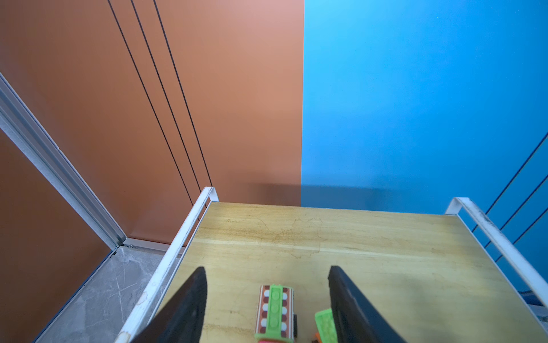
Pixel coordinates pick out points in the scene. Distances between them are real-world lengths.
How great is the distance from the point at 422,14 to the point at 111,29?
1.382 ft

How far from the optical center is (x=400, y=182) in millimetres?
339

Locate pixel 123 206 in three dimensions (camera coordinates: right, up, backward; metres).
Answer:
(-0.427, -0.115, -0.571)

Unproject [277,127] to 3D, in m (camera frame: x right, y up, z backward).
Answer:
(0.018, 0.061, -0.327)

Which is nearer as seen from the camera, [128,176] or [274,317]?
[274,317]

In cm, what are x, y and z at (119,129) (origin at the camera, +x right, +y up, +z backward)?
(-31.1, 7.0, -40.5)

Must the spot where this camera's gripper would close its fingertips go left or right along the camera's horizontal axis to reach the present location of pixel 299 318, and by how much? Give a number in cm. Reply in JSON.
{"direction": "right", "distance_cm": 2.6}

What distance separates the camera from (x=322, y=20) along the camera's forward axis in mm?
235

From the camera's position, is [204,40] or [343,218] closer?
[343,218]

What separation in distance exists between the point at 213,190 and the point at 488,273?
28.0 cm

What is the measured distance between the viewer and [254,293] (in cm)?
16.8

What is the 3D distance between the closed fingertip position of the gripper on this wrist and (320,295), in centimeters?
9.7

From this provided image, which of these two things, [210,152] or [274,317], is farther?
[210,152]

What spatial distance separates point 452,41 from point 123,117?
0.53 m

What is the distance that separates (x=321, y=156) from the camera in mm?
342

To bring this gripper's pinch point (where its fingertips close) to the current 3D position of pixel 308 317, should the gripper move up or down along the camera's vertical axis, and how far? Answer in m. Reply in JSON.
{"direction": "down", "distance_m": 0.062}

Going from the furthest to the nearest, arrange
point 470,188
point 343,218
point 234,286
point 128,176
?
point 128,176
point 470,188
point 343,218
point 234,286

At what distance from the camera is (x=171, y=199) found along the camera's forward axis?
502mm

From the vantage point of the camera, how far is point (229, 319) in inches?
6.13

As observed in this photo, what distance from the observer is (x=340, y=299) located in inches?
3.10

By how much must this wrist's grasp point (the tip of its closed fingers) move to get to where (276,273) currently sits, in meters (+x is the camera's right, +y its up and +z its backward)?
(0.009, -0.044, -0.086)

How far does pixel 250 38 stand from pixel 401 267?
30.1 cm

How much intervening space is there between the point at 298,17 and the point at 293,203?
1.015ft

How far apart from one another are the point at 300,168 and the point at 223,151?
154 mm

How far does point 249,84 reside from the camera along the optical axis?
11.69 inches

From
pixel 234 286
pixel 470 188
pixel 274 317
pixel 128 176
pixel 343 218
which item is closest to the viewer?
pixel 274 317

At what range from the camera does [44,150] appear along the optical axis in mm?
461
